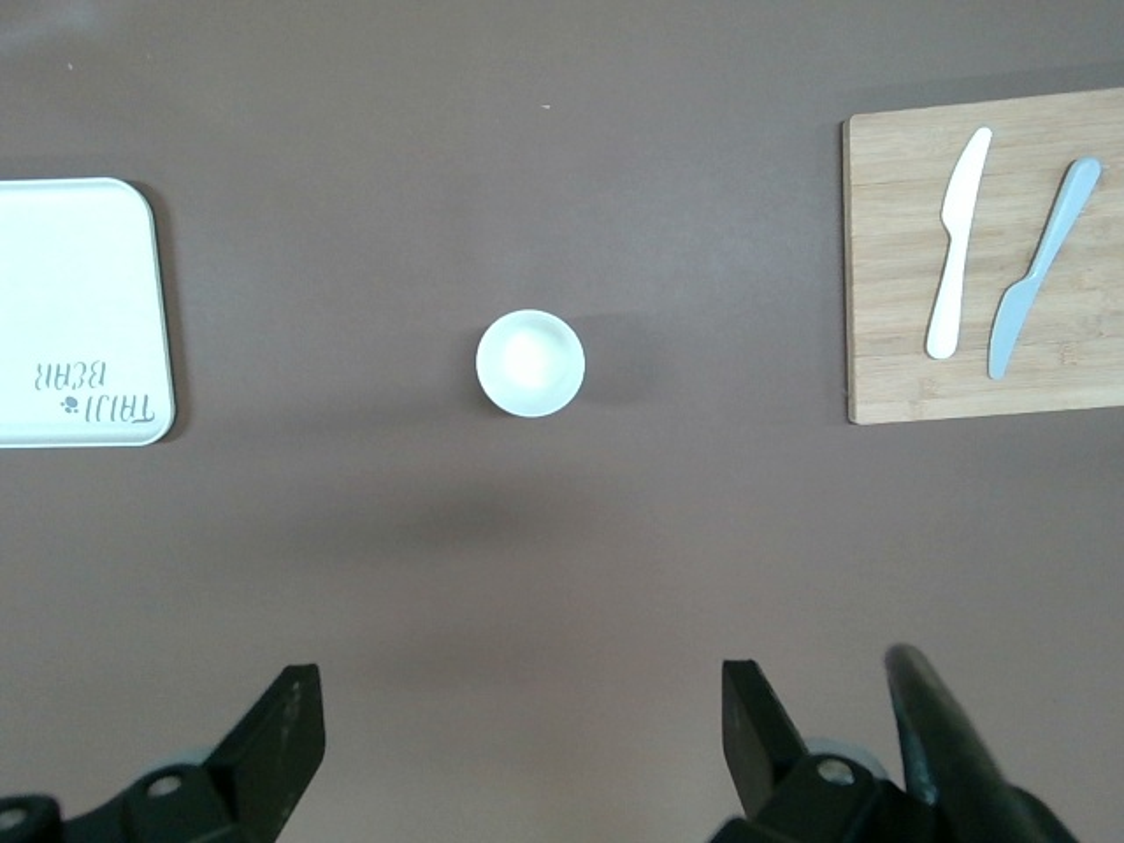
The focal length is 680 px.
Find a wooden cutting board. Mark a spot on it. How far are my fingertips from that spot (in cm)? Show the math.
Where the fingertips would meet: pixel (521, 671), depth ≈ 16.4 cm
Wooden cutting board: pixel (900, 153), depth ≈ 51.2 cm
Ahead = object depth − fingertip depth = 51.2 − 16.4 = 34.8 cm
Right of the fingertips ≈ 26.5 cm
Down from the fingertips ≈ -26.6 cm
Straight-line distance = √(ahead² + right² + down²) = √(34.8² + 26.5² + (-26.6)²) = 51.2 cm
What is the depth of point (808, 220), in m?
0.537
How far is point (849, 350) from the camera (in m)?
0.545
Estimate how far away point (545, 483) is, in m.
0.580
